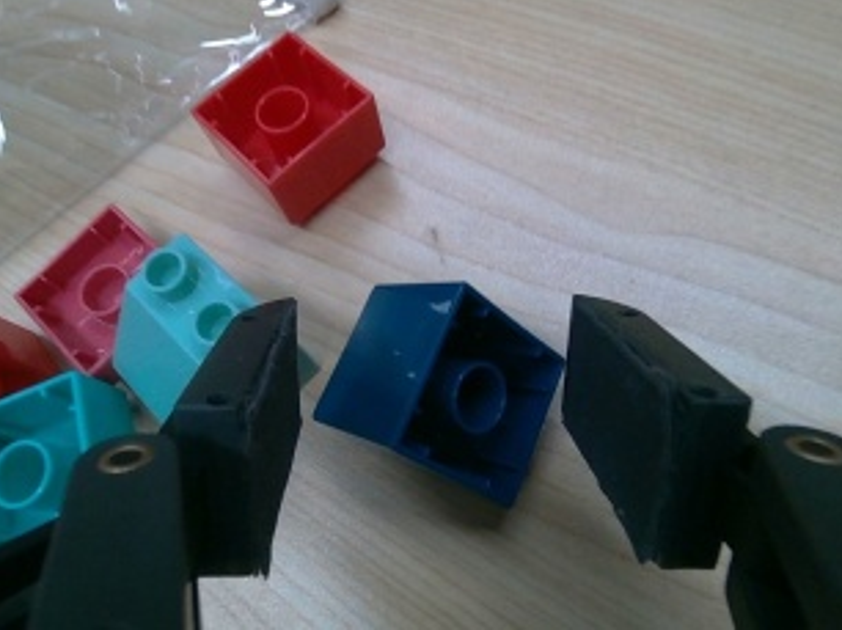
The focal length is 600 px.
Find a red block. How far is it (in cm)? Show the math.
Location: (290, 119)
Endpoints: (242, 70), (351, 179)
Apparent size = √((351 − 242)² + (179 − 70)²) = 154 px
Actual size ≈ 3.6 cm
Distance = focal length × actual size / apparent size = 600 × 3.6 / 154 = 14.0 cm
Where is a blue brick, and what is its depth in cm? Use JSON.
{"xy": [438, 389], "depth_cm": 10.6}
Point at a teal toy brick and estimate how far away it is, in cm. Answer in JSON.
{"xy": [9, 444], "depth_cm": 12.6}
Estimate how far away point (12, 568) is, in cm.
6.1
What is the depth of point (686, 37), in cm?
15.1
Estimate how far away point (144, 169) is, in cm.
16.4
